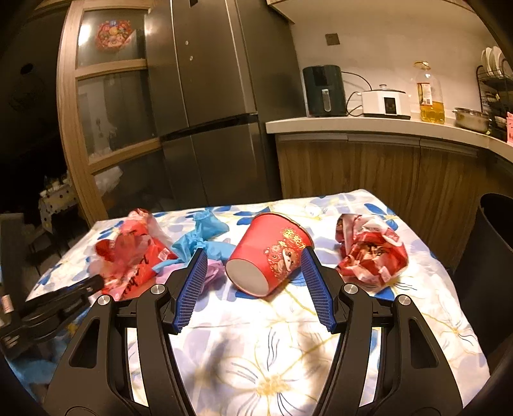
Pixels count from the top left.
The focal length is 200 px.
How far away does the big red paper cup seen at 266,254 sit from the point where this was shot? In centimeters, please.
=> About 17.9 cm
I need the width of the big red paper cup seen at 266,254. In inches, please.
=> About 2.4 in
